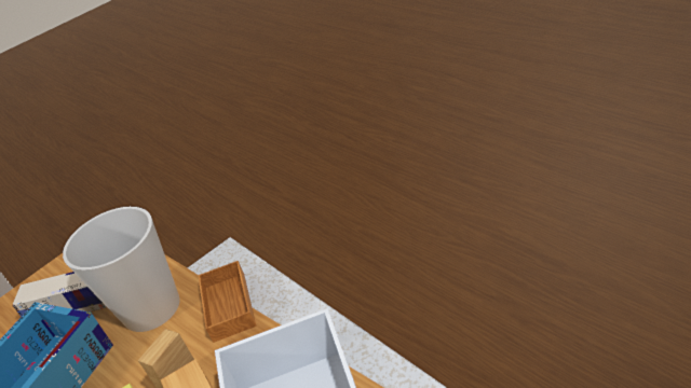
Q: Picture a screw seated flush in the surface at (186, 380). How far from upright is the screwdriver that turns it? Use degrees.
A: 0 degrees
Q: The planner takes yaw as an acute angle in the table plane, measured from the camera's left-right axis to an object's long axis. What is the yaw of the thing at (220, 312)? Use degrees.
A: 74 degrees
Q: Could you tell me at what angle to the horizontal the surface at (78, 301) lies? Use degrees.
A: 90 degrees
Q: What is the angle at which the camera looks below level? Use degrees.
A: 37 degrees
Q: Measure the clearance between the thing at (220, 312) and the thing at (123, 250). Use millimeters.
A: 25 mm
